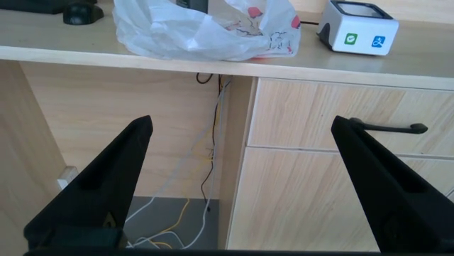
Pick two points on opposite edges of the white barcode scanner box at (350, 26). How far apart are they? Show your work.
Physical size ≈ 12.6 cm
Endpoints: (319, 24), (396, 31)
Size in pixels = sqrt((396 - 319)^2 + (31 - 24)^2) = 77 px
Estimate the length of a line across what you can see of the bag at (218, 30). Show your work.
Physical size ≈ 28.0 cm
Endpoints: (117, 30), (299, 30)
Size in pixels = 299 - 117 = 182 px
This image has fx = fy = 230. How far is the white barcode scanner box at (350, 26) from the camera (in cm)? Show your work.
Distance from the camera = focal length * physical size / size in pixels = 230 * 12.6 / 77 = 37.6 cm
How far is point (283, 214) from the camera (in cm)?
57.2
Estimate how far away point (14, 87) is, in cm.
78.7
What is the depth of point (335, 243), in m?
0.661
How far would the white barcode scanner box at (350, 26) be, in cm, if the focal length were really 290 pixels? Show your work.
Distance from the camera = focal length * physical size / size in pixels = 290 * 12.6 / 77 = 47.5 cm
